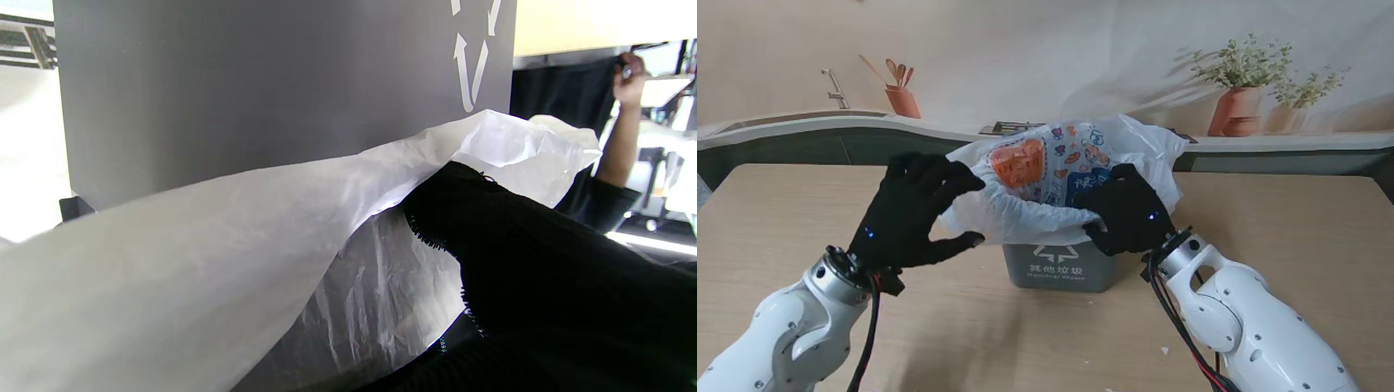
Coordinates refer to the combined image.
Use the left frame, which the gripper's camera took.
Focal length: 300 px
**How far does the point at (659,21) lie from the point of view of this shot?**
The depth is 49.9 cm.

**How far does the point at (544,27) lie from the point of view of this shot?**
The depth is 56.3 cm.

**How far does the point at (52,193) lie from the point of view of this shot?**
The depth is 28.0 cm.

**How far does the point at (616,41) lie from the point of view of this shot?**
The depth is 61.6 cm.

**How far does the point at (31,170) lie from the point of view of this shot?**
The depth is 26.9 cm.

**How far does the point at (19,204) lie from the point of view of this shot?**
The depth is 26.3 cm.

